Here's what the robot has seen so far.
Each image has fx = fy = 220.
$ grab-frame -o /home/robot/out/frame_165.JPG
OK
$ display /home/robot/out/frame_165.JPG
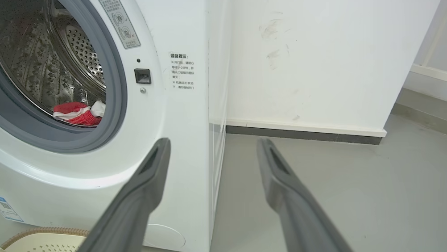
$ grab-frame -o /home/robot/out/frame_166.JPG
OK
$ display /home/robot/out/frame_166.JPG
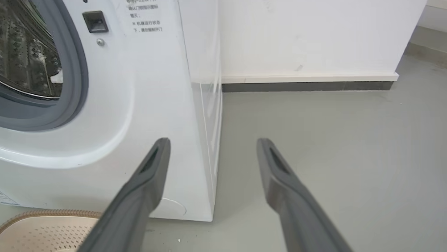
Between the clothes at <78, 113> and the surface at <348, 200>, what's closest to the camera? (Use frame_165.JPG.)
the clothes at <78, 113>
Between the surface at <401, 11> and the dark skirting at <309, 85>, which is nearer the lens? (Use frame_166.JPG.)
the surface at <401, 11>
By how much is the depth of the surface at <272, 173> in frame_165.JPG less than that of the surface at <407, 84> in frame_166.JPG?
0.842 m
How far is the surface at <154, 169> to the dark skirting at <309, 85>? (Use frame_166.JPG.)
0.923 m
